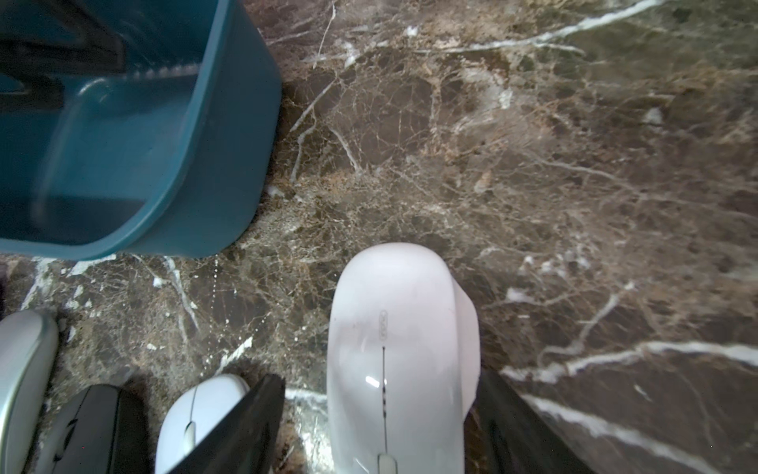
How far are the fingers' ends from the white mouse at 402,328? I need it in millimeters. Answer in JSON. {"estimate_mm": 23}
